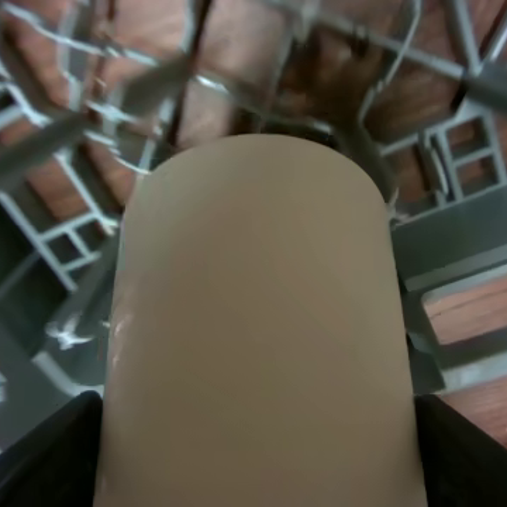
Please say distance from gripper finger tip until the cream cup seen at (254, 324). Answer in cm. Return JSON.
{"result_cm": 2.8}
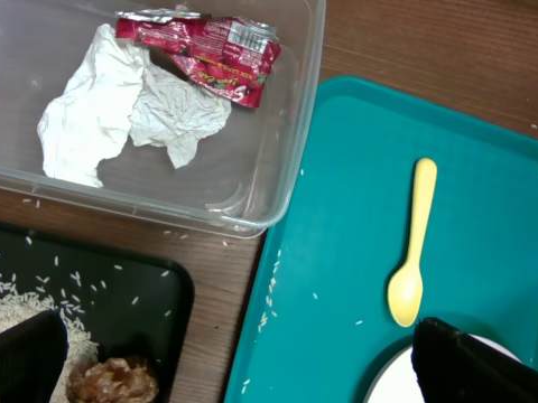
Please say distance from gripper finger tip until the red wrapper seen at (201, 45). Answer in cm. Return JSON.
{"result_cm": 27.3}
